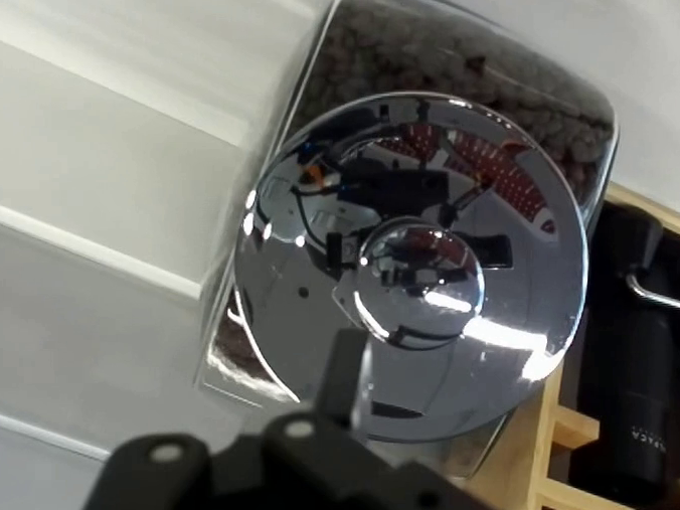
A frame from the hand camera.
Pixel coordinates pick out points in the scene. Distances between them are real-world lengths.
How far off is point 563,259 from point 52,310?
29.2cm

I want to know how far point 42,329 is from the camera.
42.0cm

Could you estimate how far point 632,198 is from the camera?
42.0cm

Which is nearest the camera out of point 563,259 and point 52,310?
point 563,259

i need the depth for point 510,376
26.2cm

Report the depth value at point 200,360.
31.3cm

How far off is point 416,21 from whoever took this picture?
29.4cm

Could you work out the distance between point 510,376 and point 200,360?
13.0cm

